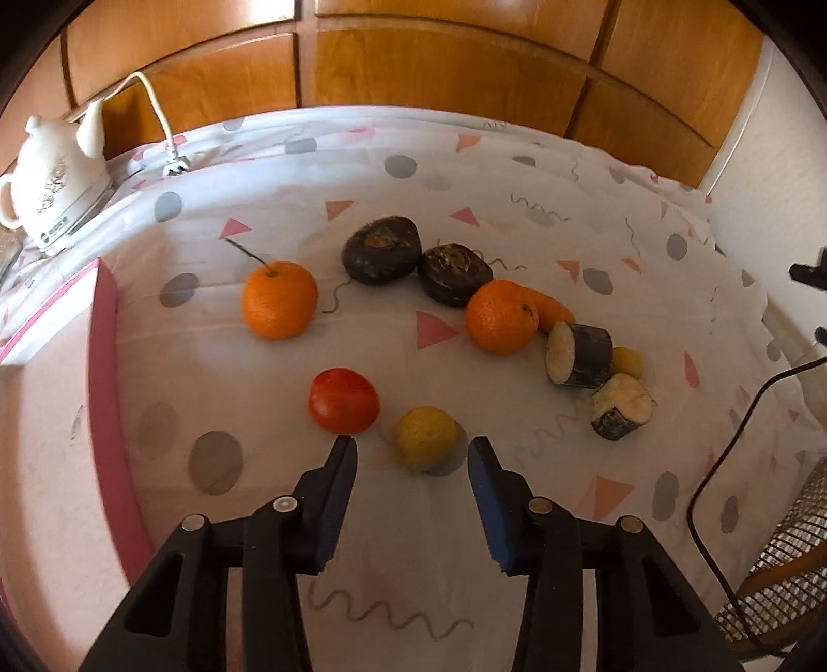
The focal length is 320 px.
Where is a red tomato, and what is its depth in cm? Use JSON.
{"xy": [342, 399], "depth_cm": 12.4}
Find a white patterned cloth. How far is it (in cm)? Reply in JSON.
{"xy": [465, 171], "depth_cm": 26.7}
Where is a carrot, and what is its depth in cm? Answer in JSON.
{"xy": [554, 309], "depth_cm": 17.4}
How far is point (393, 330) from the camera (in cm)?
17.0
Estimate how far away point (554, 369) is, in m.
0.160
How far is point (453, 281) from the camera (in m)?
0.171
